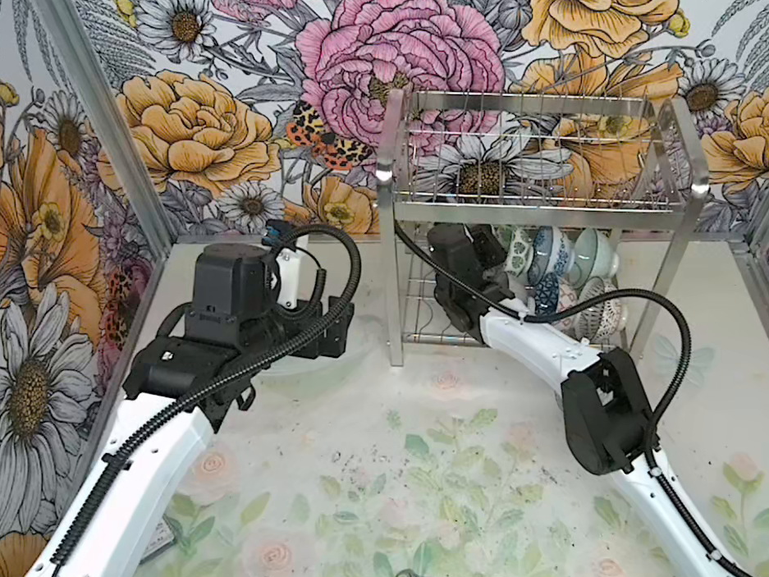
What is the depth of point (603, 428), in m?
0.706
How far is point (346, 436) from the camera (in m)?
0.959
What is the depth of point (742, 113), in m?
1.072
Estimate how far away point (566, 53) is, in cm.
98.5
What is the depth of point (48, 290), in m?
0.897
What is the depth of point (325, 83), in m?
1.008
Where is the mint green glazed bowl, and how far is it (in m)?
(593, 254), 1.051 m
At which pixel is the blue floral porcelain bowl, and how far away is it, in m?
(562, 246), 1.053 m
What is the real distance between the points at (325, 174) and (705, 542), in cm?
84.1
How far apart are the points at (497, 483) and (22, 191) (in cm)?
77.2
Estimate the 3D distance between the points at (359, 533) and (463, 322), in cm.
32.6
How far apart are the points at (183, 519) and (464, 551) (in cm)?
39.5
